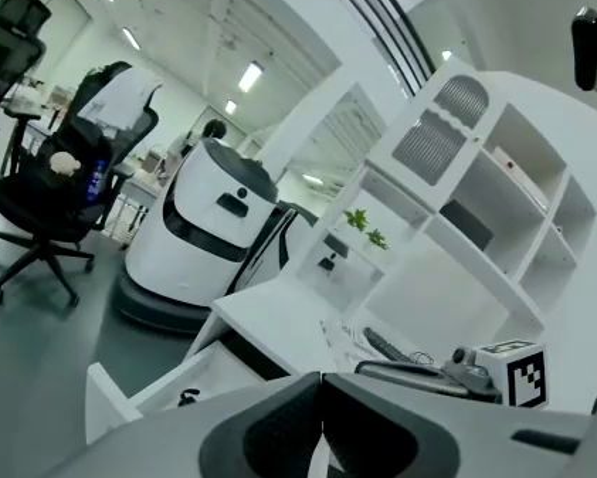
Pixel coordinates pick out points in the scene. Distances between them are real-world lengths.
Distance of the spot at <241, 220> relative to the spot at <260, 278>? Looks like 0.510 meters.
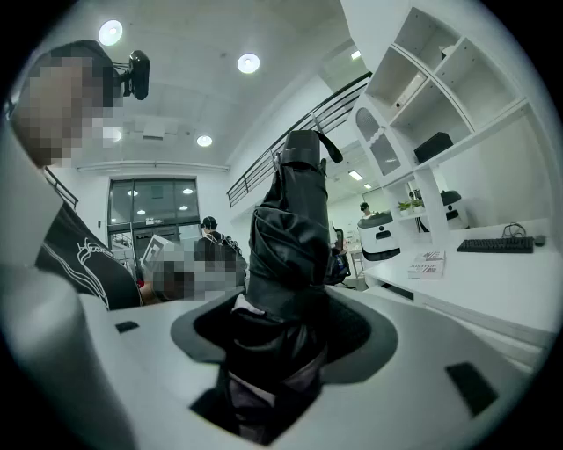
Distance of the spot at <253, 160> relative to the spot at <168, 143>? Looks like 3.221 meters.
